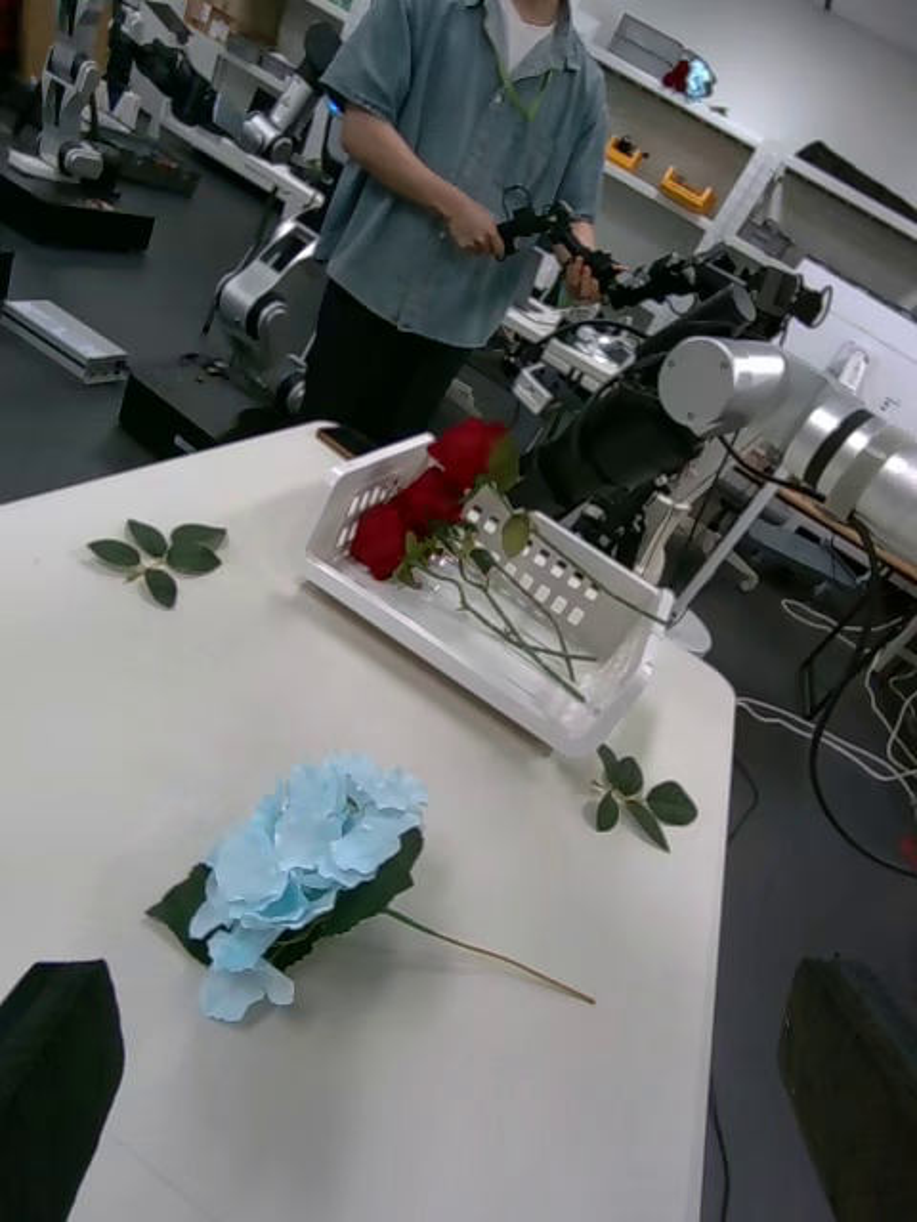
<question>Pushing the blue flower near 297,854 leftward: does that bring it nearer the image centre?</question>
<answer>No.</answer>
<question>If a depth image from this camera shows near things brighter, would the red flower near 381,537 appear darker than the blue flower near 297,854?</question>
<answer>Yes.</answer>
